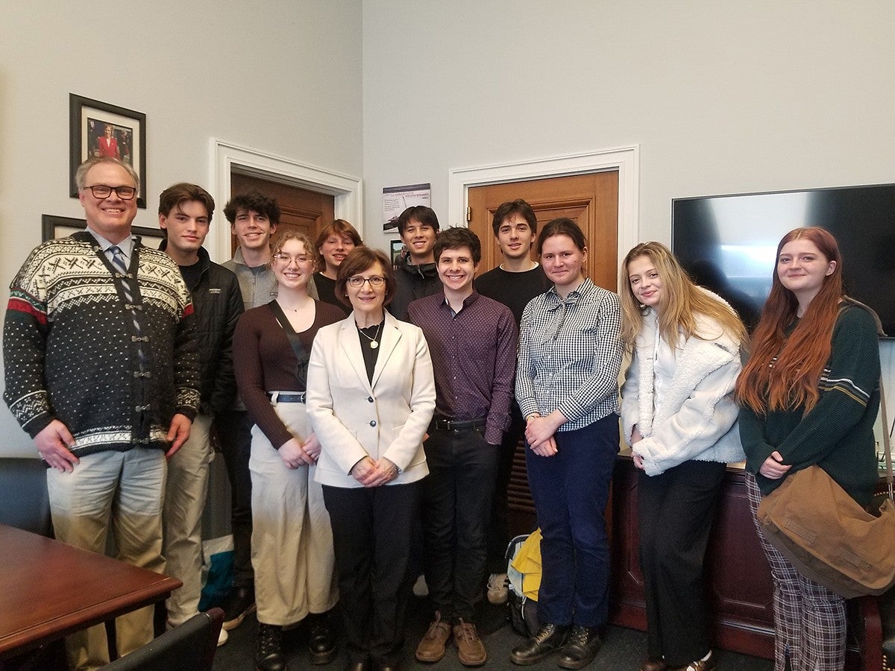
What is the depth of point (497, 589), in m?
2.674
